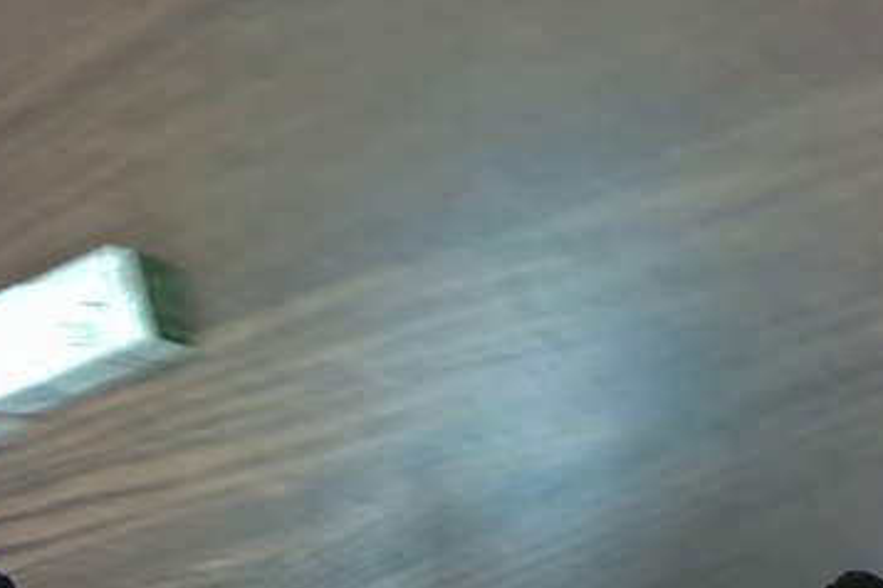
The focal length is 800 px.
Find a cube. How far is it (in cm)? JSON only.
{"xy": [87, 324], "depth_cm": 22.8}
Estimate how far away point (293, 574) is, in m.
0.23
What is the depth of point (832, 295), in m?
0.22
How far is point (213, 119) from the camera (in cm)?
26.7
